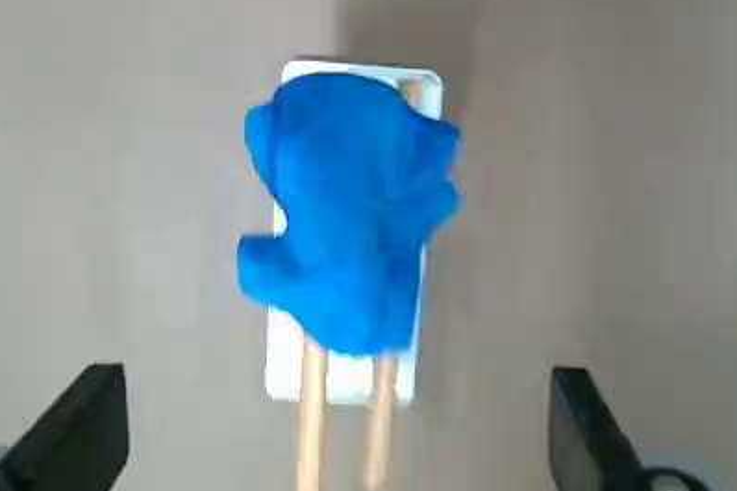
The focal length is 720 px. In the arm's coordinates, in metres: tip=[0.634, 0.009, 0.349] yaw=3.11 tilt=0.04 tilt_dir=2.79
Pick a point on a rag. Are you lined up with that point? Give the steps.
Rag: pixel (347, 201)
Spot straight below the gripper: (356, 206)
Error right in the picture ≈ -0.004 m
Error up in the picture ≈ 0.003 m
Picture right, in the arm's axes = (cos(yaw), sin(yaw)) = (cos(3.11), sin(3.11)) = (-1.000, 0.032)
Picture up, in the arm's axes = (-sin(yaw), cos(yaw)) = (-0.032, -1.000)
Move = error right × picture right + error up × picture up = -0.004 × (-1.000, 0.032) + 0.003 × (-0.032, -1.000) = (0.004, -0.003) m
New position = tip + move = (0.634, 0.009) + (0.004, -0.003) = (0.638, 0.006) m
Distance to move = √(0.004² + (-0.003)²) = 0.005 m
Lined up (within 0.02 m)? 0.005 < 0.02, so yes
